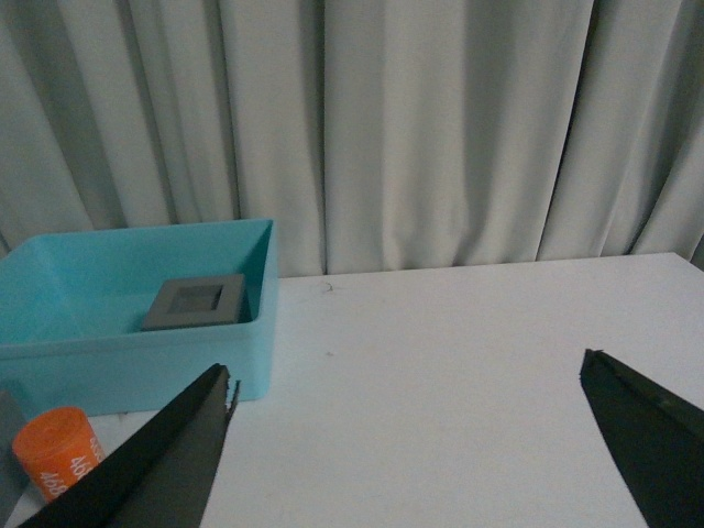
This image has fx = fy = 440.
### Compared with the jaws, is the orange cylinder at (57, 448) on the left or the right? Reply in plain English.
Left, no doubt.

### How far forward must the end effector still travel before its fingertips draw level with the orange cylinder at (57, 448)? No need to be exact. Reply in plain English.
About 122mm, forward only.

